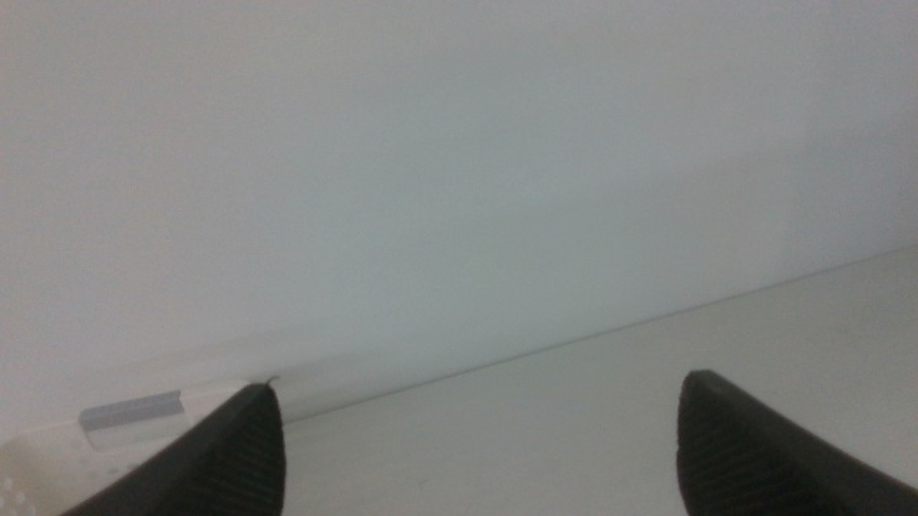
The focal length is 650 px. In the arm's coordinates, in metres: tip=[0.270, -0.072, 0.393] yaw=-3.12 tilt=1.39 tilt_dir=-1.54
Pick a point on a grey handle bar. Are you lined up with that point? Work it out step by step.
Grey handle bar: at (134, 413)
Going straight down, the gripper lands: below the image
Gap right in the image ≈ -0.264 m
Gap up in the image ≈ 0.268 m
Image right, in the arm's axes = (cos(yaw), sin(yaw)) = (cos(-3.12), sin(-3.12)) = (-1.000, -0.022)
Image up, in the arm's axes = (-sin(yaw), cos(yaw)) = (0.022, -1.000)
Move = gap right × image right + gap up × image up = -0.264 × (-1.000, -0.022) + 0.268 × (0.022, -1.000) = (0.270, -0.262) m
Target = tip + move = (0.270, -0.072) + (0.270, -0.262) = (0.540, -0.334) m
Length of the move = √(0.270² + (-0.262)²) = 0.376 m
Lined up (within 0.02 m)? 0.376 ≥ 0.02, so no
